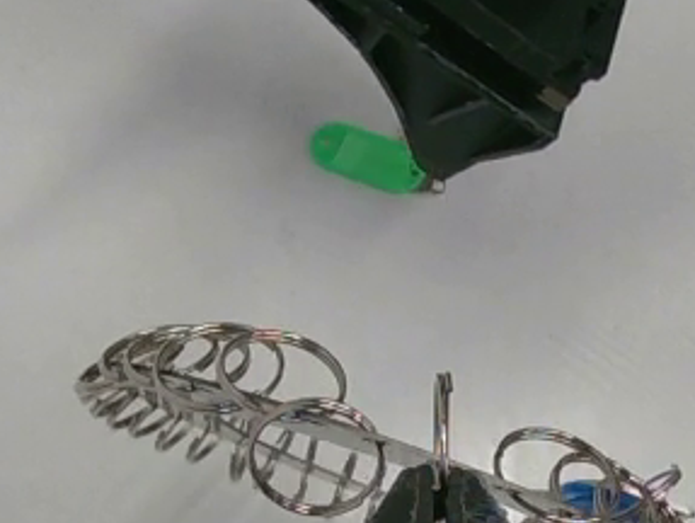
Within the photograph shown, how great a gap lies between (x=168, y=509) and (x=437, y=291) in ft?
0.432

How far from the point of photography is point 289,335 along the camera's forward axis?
0.365 m

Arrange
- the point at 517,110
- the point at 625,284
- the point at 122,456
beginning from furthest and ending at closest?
the point at 625,284 > the point at 122,456 > the point at 517,110

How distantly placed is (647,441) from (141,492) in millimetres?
191

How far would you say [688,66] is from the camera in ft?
1.395

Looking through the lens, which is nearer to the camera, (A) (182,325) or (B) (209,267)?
(A) (182,325)

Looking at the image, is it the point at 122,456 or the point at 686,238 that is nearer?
the point at 122,456

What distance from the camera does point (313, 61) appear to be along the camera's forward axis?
42.1 centimetres

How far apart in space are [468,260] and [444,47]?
121 millimetres

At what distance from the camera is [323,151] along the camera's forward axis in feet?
1.316

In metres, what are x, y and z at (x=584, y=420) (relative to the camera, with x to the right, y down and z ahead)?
(0.092, 0.061, 0.358)

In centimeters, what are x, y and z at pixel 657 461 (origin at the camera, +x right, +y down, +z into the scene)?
(12.0, 7.7, 35.2)

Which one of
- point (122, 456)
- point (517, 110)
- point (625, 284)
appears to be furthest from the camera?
point (625, 284)

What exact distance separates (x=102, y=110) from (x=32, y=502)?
0.529 feet

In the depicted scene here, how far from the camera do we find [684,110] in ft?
1.365

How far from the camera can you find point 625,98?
418 mm

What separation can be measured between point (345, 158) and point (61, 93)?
0.119 metres

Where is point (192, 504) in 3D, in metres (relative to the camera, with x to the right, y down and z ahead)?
(-0.056, 0.088, 0.343)

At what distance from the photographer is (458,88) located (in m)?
0.307

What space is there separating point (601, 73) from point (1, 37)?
26.3cm

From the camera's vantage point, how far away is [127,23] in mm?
427

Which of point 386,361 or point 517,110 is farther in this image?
point 386,361

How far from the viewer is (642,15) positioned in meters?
0.436
